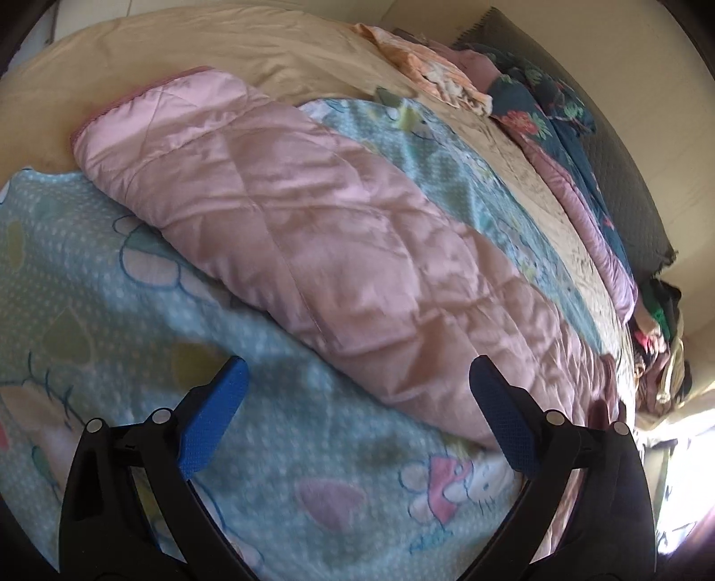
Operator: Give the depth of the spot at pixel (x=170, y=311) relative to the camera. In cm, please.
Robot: Roughly 9.8 cm.
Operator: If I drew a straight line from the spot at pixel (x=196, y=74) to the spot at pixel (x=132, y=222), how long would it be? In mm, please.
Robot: Roughly 128 mm.
